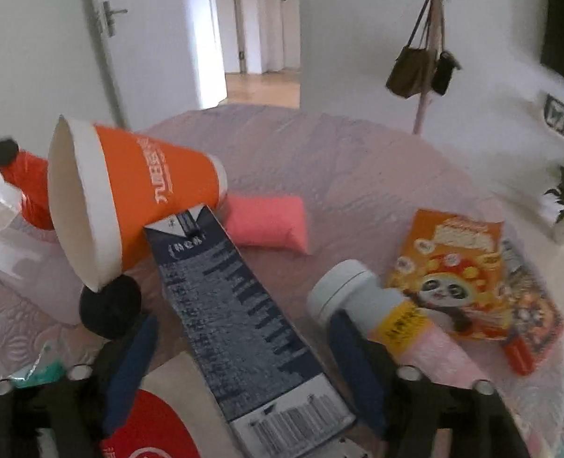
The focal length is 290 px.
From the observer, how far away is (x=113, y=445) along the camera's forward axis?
0.077 metres

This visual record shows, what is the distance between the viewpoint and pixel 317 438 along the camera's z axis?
68 millimetres

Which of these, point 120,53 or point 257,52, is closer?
point 120,53

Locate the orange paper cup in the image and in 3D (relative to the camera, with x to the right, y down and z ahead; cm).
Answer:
(135,202), at (-6.0, -1.2, 10.8)

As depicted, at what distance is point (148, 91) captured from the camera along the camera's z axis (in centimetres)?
135.0

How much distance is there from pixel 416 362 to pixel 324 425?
5.5cm

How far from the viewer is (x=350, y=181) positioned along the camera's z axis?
255mm

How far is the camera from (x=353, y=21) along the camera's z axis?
3.885 feet

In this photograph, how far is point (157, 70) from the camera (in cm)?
134.7

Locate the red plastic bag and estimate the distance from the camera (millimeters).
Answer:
[29, 192], 125 millimeters

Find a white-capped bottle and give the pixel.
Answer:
(379,310)

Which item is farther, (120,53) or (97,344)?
(120,53)

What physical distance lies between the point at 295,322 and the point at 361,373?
0.287 feet

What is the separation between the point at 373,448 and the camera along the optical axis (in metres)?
0.109

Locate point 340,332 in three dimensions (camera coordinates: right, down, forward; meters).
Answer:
(0.022, 0.037, 0.100)

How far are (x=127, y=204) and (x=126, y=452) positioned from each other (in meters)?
0.104

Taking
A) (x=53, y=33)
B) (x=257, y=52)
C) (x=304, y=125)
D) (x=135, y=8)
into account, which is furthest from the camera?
(x=257, y=52)

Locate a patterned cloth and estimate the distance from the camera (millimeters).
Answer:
(364, 164), 271 millimeters

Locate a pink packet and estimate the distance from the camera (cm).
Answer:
(271, 221), 19.6 cm

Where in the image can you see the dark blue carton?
(247, 328)

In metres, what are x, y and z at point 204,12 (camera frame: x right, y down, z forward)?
(-0.486, -1.554, 1.572)

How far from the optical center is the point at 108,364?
6.8cm

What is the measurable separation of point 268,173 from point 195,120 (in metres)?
0.160
